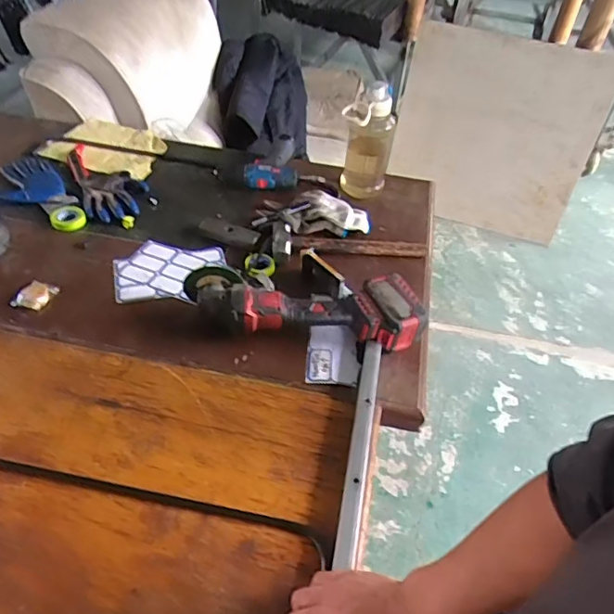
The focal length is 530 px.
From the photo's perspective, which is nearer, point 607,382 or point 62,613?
point 62,613

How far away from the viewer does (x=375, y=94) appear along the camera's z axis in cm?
114.1

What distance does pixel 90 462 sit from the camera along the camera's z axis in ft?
2.429

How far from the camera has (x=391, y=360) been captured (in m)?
0.897

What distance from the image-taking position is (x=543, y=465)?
1.655 metres

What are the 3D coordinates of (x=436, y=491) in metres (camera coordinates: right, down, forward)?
(0.378, 0.538, 1.558)

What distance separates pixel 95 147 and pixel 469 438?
138.1cm

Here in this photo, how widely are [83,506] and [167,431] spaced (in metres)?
0.144

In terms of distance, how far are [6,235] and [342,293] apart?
67.3 cm

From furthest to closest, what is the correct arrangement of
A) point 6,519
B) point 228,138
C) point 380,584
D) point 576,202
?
point 576,202 → point 228,138 → point 6,519 → point 380,584

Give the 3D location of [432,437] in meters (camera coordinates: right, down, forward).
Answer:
(0.395, 0.410, 1.677)

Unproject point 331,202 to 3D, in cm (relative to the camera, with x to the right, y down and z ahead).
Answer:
(5.3, -22.7, 115.9)

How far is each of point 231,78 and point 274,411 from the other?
1862 mm

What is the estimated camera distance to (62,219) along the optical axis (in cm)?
112.7

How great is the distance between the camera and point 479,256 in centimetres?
239.3

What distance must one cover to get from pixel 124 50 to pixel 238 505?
1476 mm

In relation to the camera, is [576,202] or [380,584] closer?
[380,584]

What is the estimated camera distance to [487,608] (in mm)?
482

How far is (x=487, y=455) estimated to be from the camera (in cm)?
165.7

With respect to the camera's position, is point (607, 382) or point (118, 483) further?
point (607, 382)

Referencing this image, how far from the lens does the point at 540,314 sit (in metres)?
2.096

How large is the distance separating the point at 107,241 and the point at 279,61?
5.693 ft

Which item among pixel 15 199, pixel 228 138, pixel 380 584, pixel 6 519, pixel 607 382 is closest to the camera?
pixel 380 584
